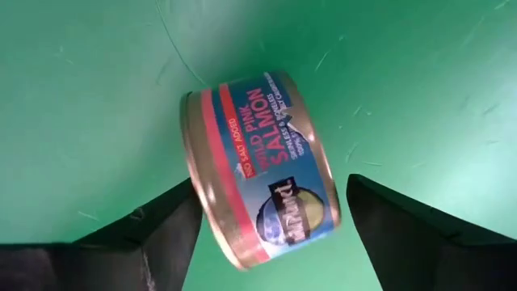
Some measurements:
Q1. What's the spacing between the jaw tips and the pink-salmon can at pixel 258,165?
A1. 2.7cm

